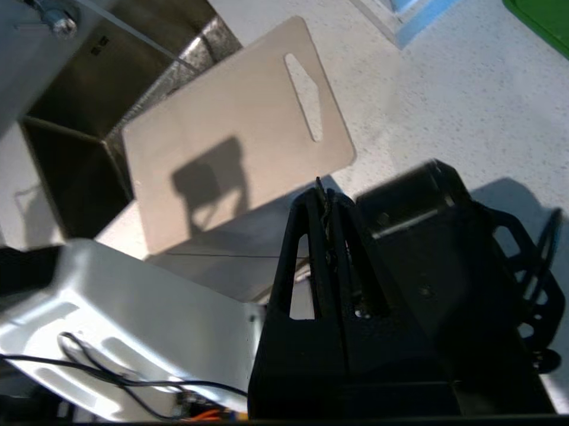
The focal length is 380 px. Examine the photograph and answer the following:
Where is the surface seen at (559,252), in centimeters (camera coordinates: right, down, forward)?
(28.2, 4.1, 38.5)

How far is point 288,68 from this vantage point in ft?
1.901

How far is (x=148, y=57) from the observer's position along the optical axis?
35.99 inches

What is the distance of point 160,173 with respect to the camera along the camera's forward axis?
656mm

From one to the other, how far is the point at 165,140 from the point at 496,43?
513mm

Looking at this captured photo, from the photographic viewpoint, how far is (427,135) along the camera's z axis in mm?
464

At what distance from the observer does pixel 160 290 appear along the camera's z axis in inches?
15.83

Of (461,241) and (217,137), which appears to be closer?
(461,241)

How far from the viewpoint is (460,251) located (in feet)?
0.882

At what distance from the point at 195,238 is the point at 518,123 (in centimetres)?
46.4

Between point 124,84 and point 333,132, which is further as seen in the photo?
point 124,84

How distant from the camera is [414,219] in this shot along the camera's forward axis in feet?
0.906

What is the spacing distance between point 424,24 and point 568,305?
1.186 ft

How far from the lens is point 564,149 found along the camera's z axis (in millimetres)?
395

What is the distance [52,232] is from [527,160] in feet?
2.594

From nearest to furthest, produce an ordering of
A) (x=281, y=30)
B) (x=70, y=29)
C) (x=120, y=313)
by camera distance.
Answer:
(x=120, y=313) < (x=281, y=30) < (x=70, y=29)

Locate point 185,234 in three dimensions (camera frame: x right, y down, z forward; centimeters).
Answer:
(-15.8, 3.5, 60.5)

